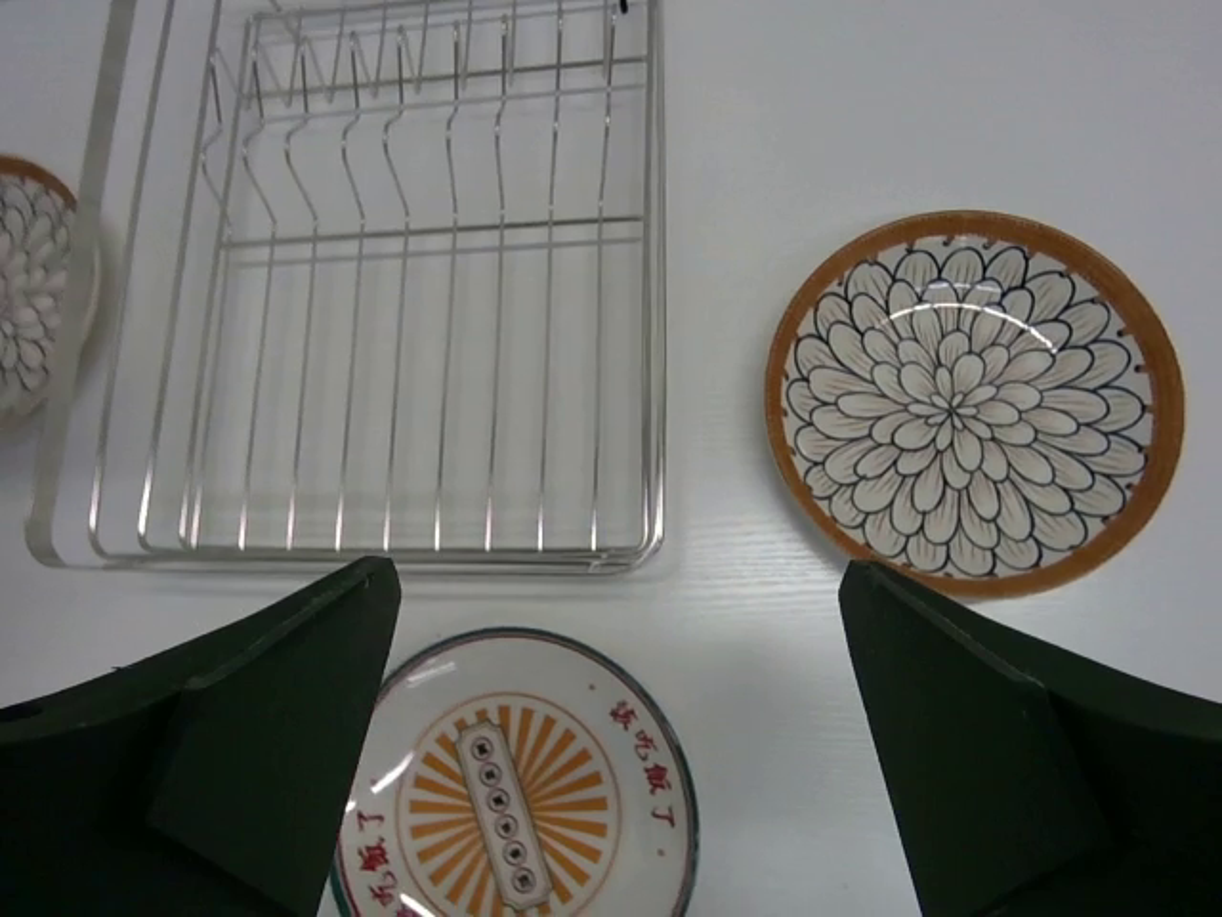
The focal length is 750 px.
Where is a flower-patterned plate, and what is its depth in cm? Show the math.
Pixel: (35, 201)
Endpoints: (38, 167), (38, 405)
Size in pixels = 405 − 167 = 238 px
Actual size ≈ 16.1 cm
Depth = focal length × actual size / size in pixels = 750 × 16.1 / 238 = 50.7 cm
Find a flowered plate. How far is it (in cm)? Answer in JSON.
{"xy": [974, 396], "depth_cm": 40.3}
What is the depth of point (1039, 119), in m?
0.437
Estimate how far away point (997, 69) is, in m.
0.447
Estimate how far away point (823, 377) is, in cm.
41.1
